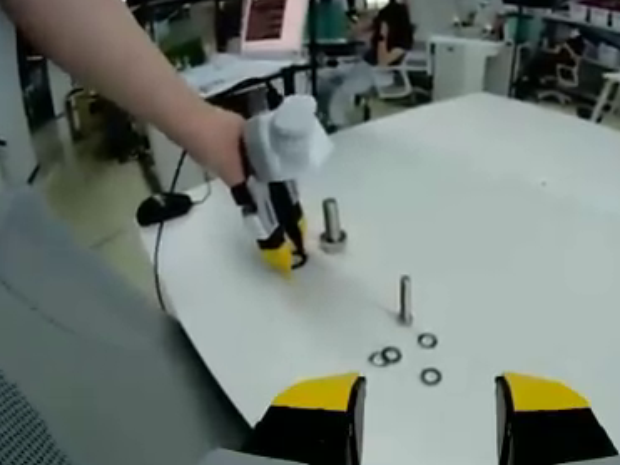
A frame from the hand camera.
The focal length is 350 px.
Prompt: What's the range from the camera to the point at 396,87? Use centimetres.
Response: It's about 247.1 centimetres away.

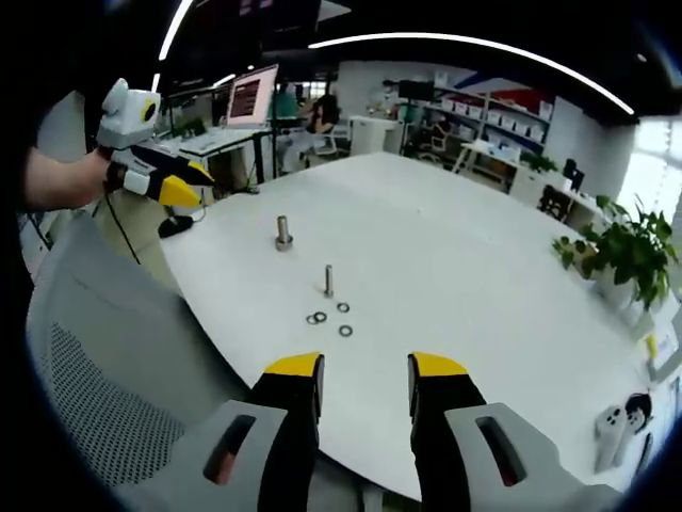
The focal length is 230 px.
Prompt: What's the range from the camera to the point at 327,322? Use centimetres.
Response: It's about 31.0 centimetres away.

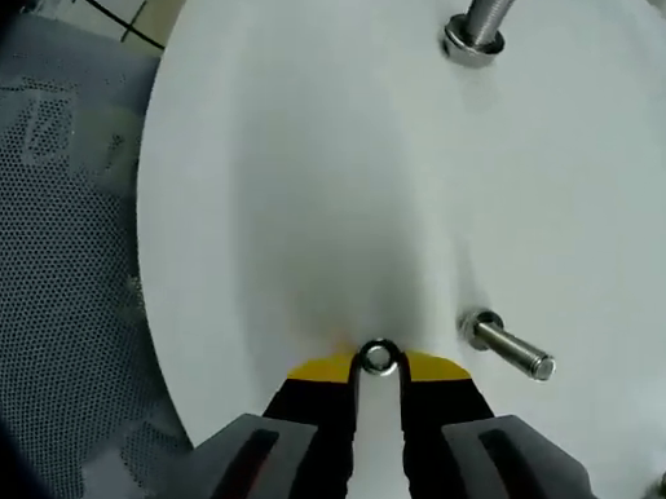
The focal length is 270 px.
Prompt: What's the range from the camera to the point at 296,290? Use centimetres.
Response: It's about 12.9 centimetres away.

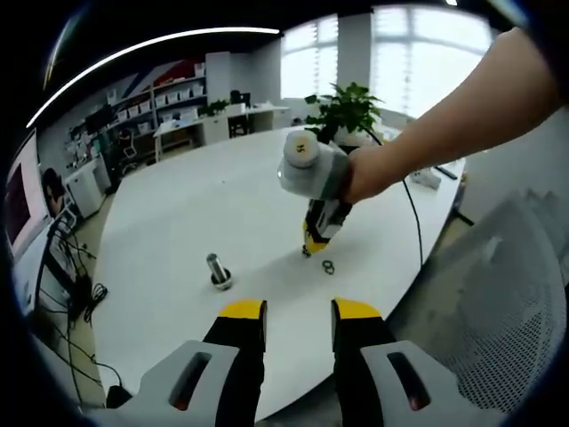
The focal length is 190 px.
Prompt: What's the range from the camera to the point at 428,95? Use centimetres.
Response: It's about 151.0 centimetres away.

